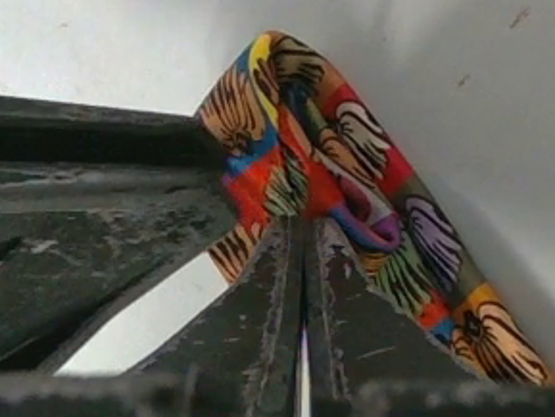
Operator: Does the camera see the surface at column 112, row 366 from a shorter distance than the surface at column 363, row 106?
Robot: Nope.
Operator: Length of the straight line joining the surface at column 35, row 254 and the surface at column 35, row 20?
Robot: Just about 0.113 meters.
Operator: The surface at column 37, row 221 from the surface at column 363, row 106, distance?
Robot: Around 0.060 meters.
